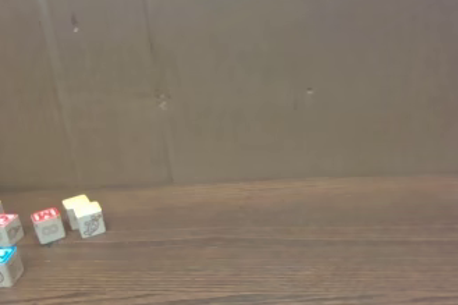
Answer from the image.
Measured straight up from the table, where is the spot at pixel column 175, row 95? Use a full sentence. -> The spot at pixel column 175, row 95 is 127 millimetres above the table.
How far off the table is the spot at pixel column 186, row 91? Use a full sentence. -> Relative to the table, the height of the spot at pixel column 186, row 91 is 131 millimetres.
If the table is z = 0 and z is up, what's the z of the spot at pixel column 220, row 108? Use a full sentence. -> Relative to the table, the height of the spot at pixel column 220, row 108 is 104 millimetres.
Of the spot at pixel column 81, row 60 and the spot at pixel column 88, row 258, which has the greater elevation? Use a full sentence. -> Of the spot at pixel column 81, row 60 and the spot at pixel column 88, row 258, the spot at pixel column 81, row 60 is higher.
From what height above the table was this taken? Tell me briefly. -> The camera is 257 millimetres above the table.
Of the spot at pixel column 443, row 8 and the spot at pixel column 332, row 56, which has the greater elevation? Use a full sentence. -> Of the spot at pixel column 443, row 8 and the spot at pixel column 332, row 56, the spot at pixel column 443, row 8 is higher.
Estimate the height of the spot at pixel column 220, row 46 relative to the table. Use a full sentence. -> Measured up from the table, the spot at pixel column 220, row 46 is at 183 millimetres.
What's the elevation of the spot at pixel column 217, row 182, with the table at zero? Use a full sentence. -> The spot at pixel column 217, row 182 is 0 millimetres above the table.
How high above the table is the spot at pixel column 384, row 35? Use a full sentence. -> Relative to the table, the height of the spot at pixel column 384, row 35 is 176 millimetres.
